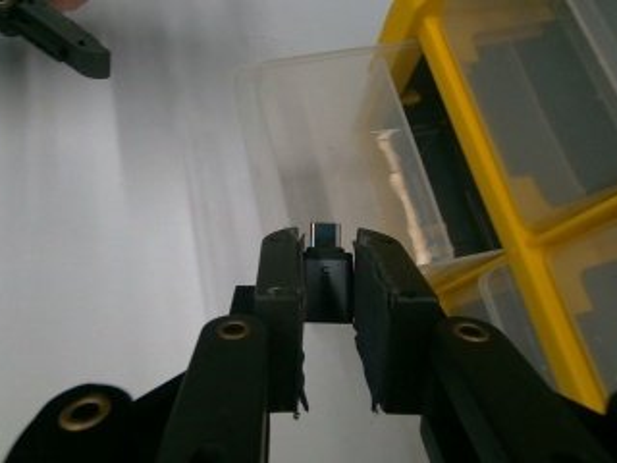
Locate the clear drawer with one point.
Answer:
(315, 136)

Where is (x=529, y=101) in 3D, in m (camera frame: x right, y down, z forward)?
(0.083, -0.049, 0.163)

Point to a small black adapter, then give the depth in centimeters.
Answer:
(326, 276), 9.3 centimeters

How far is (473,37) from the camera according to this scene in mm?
186

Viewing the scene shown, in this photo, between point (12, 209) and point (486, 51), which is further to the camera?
point (12, 209)

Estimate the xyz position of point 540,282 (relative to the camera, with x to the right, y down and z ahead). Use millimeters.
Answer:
(89, 20, 166)

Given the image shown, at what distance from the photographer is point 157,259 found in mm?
272

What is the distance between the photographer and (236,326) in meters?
0.070

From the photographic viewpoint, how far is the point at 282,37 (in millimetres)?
347

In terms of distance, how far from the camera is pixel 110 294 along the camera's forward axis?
10.27 inches

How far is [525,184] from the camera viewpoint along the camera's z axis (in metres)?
0.169

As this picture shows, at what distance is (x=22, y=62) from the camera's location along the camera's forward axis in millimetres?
309

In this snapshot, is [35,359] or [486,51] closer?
[486,51]

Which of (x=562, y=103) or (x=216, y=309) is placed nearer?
(x=562, y=103)

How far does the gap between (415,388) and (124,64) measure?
33.4 cm

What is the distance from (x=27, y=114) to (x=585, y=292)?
0.353 metres

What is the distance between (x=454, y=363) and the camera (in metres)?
0.063

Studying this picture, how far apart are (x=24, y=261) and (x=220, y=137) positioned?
0.156 m

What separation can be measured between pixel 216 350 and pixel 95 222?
0.250 metres
